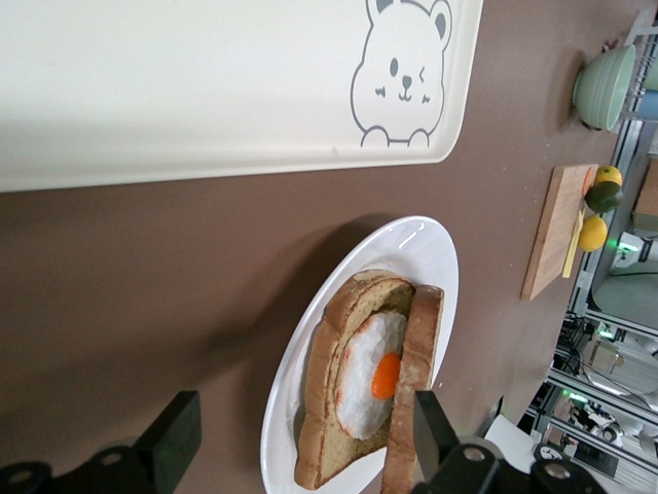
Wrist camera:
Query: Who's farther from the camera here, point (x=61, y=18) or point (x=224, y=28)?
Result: point (x=224, y=28)
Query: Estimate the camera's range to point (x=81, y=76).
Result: approx. 12.8 cm
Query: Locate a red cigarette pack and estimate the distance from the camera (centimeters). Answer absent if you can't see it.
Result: absent
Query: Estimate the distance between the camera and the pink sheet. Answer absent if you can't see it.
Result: absent
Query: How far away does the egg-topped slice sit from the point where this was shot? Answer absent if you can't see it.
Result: approx. 26.0 cm
